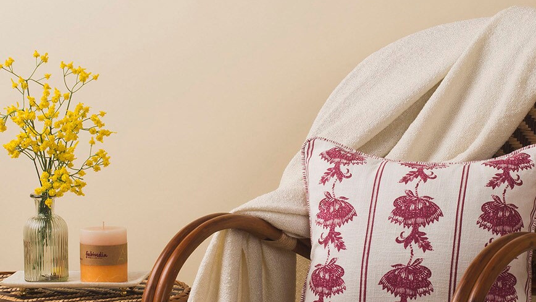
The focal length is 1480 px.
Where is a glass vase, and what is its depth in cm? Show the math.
Pixel: (46, 244)
Endpoints: (40, 195), (47, 281)
Size in pixels = √((47 − 40)² + (281 − 195)²) = 86 px
True size ≈ 15.7 cm
Depth = focal length × true size ÷ size in pixels = 1480 × 15.7 ÷ 86 = 270.2 cm
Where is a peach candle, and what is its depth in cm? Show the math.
Pixel: (103, 254)
Endpoints: (103, 281), (104, 225)
Size in pixels = √((104 − 103)² + (281 − 225)²) = 56 px
True size ≈ 10.0 cm
Depth = focal length × true size ÷ size in pixels = 1480 × 10.0 ÷ 56 = 264.3 cm
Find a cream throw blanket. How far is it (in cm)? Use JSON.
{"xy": [258, 301], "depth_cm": 268.8}
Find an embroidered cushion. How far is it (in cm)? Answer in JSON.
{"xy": [412, 263], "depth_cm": 249.3}
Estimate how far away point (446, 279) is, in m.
2.481
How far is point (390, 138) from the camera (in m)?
2.852
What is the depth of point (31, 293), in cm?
266.5
